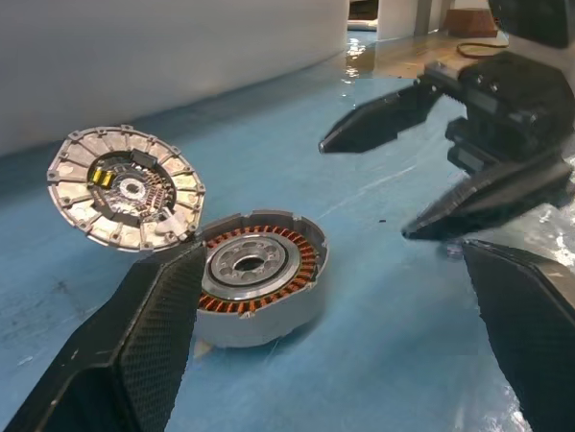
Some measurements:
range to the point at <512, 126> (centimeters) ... 17.4
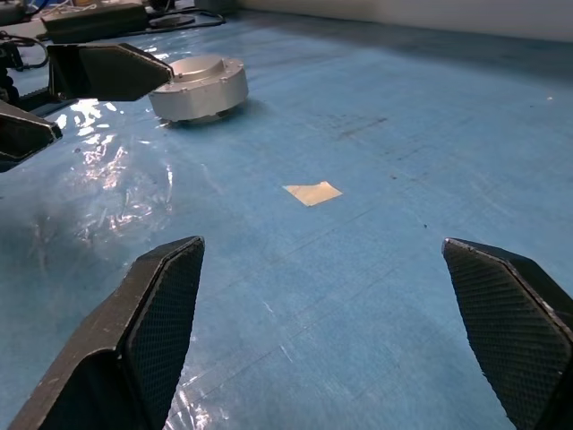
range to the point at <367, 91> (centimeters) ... 35.9
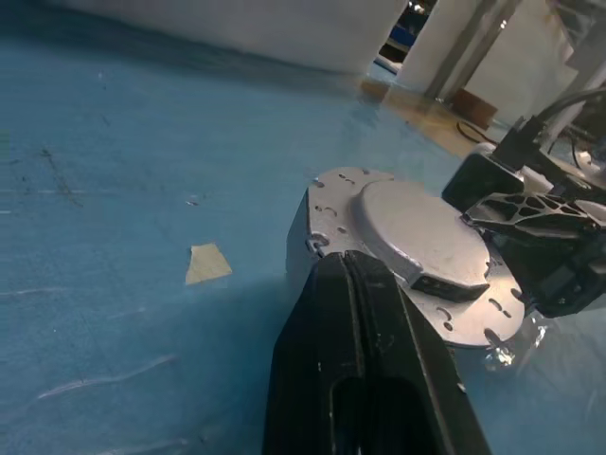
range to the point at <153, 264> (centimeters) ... 18.6
